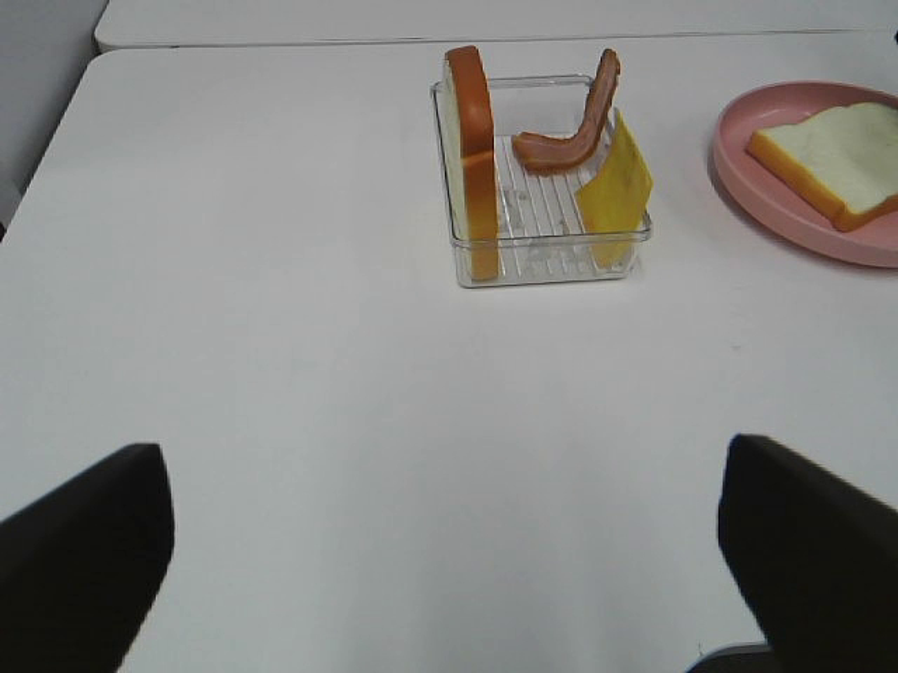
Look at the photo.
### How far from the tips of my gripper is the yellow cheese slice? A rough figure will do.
approx. 41 cm

